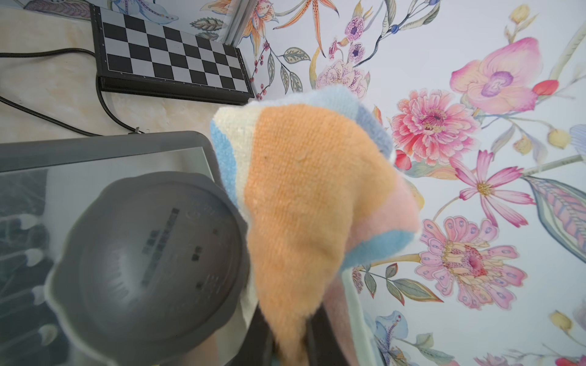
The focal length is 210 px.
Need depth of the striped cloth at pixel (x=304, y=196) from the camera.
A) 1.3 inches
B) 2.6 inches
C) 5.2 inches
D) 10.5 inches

B

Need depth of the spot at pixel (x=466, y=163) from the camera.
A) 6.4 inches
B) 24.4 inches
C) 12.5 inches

C

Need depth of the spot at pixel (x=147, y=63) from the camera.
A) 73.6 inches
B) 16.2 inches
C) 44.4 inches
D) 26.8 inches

B

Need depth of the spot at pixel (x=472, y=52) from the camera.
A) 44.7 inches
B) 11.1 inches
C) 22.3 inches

B

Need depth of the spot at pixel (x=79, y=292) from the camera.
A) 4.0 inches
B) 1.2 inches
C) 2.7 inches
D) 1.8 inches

C

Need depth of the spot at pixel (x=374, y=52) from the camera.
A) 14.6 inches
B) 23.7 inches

A

